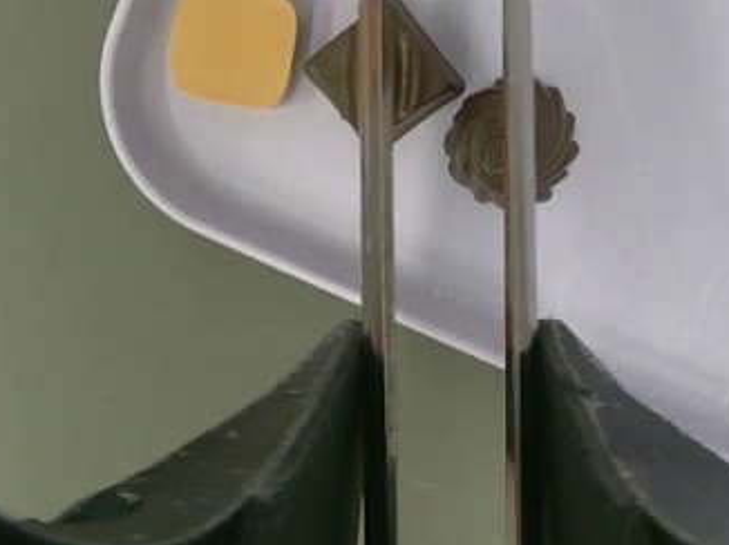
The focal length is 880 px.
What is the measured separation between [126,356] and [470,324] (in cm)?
8.6

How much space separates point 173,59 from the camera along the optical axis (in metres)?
0.199

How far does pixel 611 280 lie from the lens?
0.199m

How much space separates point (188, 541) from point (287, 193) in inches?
6.32

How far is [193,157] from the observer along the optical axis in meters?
0.209

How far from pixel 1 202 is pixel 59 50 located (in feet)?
0.131

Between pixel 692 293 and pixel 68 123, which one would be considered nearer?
pixel 692 293

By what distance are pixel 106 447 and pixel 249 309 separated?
0.170ft

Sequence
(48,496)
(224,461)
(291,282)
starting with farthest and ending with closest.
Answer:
1. (48,496)
2. (291,282)
3. (224,461)

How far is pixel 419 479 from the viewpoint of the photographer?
217 millimetres

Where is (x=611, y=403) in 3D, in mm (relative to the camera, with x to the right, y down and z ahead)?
(30, 16, 103)

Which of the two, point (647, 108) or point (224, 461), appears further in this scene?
point (647, 108)

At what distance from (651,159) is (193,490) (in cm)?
14.5

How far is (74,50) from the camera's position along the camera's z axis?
214 millimetres

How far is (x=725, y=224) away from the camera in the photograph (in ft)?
0.631

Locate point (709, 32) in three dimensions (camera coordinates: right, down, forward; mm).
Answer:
(77, -54, 186)

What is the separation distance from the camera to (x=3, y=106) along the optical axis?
0.721 feet

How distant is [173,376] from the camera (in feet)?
0.734

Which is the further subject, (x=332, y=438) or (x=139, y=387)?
(x=139, y=387)

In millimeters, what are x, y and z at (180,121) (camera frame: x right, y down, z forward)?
(-42, -35, 209)

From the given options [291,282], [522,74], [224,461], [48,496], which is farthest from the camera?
[48,496]

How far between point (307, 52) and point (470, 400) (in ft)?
0.298

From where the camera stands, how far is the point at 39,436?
233mm
